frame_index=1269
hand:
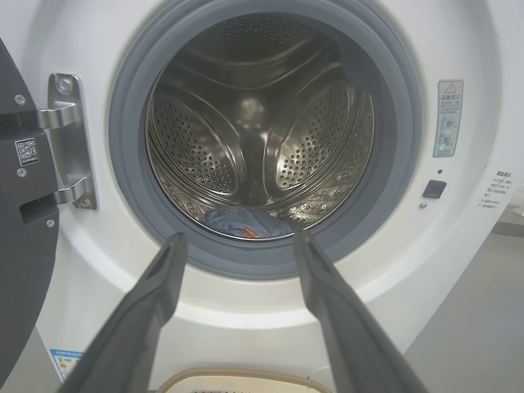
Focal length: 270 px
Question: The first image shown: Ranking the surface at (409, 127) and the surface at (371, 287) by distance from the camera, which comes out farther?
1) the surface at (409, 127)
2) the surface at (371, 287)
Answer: 2

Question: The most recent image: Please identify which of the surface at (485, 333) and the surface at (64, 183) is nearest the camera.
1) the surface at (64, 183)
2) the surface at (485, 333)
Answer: 1

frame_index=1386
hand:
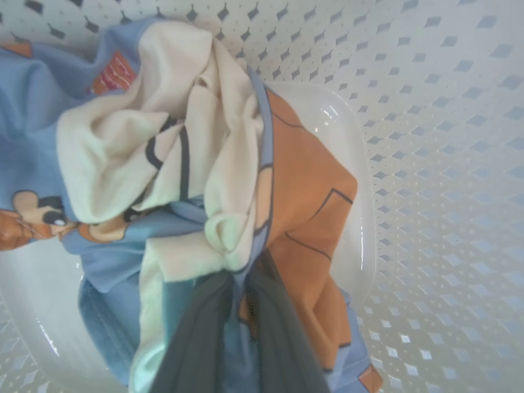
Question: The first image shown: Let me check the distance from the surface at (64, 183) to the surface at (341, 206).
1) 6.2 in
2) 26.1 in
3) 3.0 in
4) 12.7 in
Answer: 4

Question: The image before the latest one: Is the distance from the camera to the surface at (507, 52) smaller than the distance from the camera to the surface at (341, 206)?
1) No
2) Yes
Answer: 2

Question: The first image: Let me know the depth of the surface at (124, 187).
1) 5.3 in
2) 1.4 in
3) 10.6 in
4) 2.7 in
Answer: 3

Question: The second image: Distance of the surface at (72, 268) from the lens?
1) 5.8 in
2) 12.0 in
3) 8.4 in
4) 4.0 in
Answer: 1

